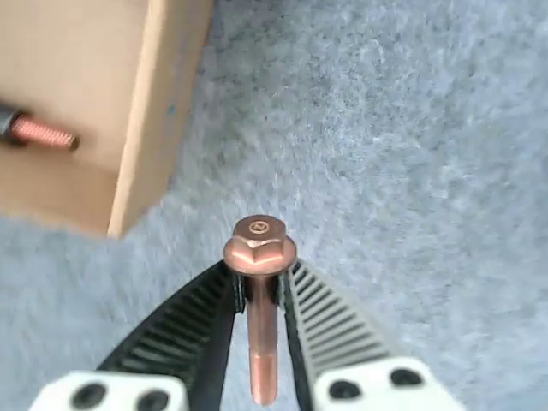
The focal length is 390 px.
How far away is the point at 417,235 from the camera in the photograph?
0.182 metres

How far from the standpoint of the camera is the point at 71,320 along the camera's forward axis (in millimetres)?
223

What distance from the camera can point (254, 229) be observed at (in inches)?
4.65

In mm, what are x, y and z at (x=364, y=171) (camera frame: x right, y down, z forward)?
(40, -15, 172)

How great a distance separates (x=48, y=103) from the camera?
0.172 metres

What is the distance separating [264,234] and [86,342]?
0.171 metres

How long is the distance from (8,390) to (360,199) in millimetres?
260

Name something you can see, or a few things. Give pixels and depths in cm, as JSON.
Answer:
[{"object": "cardboard box", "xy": [147, 120], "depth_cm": 12.3}, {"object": "copper bolt", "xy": [259, 258], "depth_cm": 11.3}]

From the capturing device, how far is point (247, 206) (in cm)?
18.4

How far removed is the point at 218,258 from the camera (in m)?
0.197

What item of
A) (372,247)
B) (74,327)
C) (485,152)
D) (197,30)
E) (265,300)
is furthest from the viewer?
(74,327)

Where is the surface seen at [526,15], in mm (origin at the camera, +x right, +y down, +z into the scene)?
(94, -71, 143)

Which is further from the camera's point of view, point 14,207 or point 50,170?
point 50,170

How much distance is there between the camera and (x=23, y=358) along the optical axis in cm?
23.9

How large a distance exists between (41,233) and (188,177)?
0.088 m

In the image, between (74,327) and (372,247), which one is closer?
(372,247)

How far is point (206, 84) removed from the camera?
0.538 feet

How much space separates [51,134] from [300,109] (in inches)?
4.22
